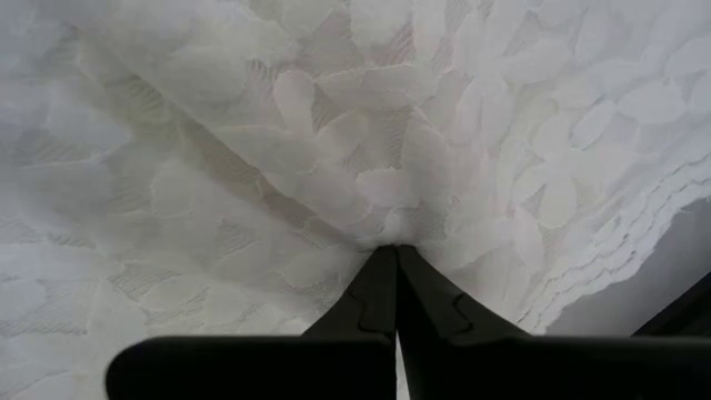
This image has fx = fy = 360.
Determine whether pixel [452, 85] is located at a distance greater than 4 cm from the camera.
yes
Determine whether pixel [314, 259] is located at a distance greater than 4.8 cm from the camera.
yes
Determine whether pixel [490, 177] is located at a distance greater than 17 cm from the camera.
no
Determine whether pixel [350, 196] is located at a distance greater than 20 cm from the camera.
no
Determine whether pixel [144, 181] is located at a distance greater than 5 cm from the camera.
yes
